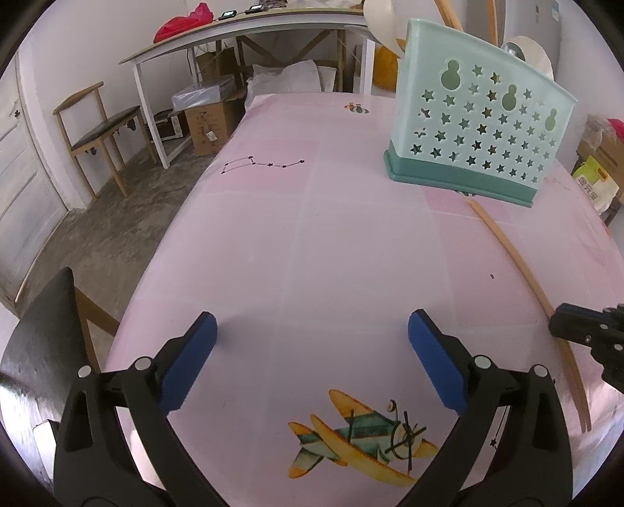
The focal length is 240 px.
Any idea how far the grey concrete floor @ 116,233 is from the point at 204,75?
about 127.1cm
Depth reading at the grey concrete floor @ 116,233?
about 82.8cm
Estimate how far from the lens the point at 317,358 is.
about 10.7cm
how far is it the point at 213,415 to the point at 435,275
about 14.7cm
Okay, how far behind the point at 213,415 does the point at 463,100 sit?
about 4.6cm
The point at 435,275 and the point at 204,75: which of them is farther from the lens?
the point at 204,75
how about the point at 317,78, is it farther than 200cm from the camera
nope
